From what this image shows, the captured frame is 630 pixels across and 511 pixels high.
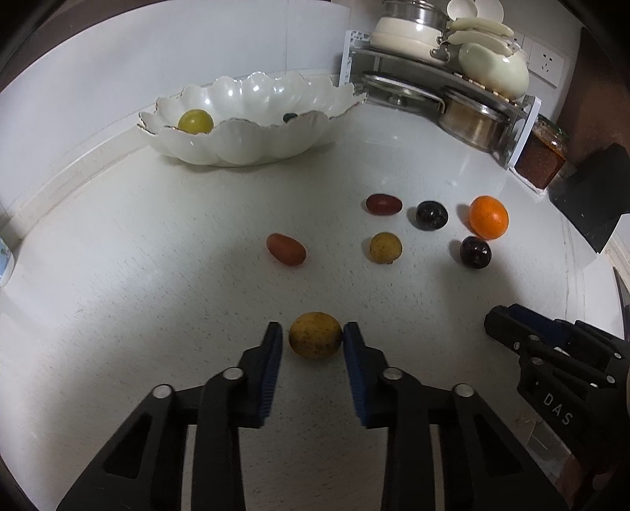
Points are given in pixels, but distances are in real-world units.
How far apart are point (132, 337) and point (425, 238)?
0.766ft

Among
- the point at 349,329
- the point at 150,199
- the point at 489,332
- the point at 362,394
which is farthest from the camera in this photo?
the point at 150,199

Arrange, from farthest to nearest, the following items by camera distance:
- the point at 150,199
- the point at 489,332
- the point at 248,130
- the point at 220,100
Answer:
the point at 220,100 > the point at 150,199 > the point at 248,130 > the point at 489,332

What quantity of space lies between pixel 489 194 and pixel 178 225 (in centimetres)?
36.3

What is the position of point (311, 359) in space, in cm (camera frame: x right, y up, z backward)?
(0.0, -5.1, -12.7)

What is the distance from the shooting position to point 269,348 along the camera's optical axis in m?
0.094

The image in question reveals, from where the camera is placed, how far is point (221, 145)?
0.173 m

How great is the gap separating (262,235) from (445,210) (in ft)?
0.503

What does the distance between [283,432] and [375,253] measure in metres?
0.124

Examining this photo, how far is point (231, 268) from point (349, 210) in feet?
0.353

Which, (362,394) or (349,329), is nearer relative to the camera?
(362,394)

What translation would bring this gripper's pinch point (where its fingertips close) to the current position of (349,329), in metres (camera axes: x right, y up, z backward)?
(0.017, 0.005, 0.020)

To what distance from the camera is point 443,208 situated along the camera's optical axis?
182 millimetres

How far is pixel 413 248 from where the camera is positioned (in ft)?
0.592

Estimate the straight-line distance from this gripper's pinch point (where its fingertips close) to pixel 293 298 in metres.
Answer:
0.026

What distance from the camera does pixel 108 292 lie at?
138mm

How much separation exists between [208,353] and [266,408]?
0.230ft

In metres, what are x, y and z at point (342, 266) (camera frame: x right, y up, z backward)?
(0.021, 0.000, -0.166)

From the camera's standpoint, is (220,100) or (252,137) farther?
(220,100)

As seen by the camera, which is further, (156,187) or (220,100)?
(220,100)

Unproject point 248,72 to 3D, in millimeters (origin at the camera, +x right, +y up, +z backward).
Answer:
(-118, 356, -327)

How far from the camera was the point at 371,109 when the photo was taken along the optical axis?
15.70 inches

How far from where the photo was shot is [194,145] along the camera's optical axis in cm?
17.0

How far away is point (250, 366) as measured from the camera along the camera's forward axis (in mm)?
83

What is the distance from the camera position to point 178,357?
12.0 cm

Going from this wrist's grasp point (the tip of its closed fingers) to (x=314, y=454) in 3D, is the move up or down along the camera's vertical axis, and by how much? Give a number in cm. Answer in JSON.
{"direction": "down", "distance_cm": 6.0}

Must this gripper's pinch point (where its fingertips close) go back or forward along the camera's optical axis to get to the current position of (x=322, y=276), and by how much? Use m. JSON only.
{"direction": "forward", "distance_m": 0.029}
